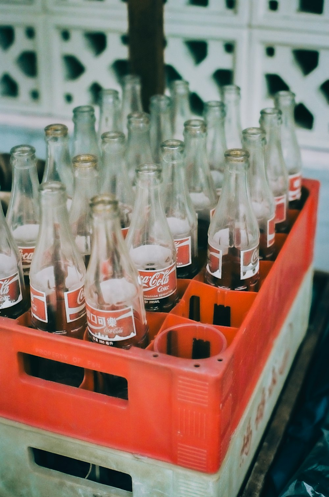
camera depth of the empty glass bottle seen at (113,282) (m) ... 0.950
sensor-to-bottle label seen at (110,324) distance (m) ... 0.943
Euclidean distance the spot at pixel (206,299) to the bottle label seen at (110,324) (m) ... 0.143
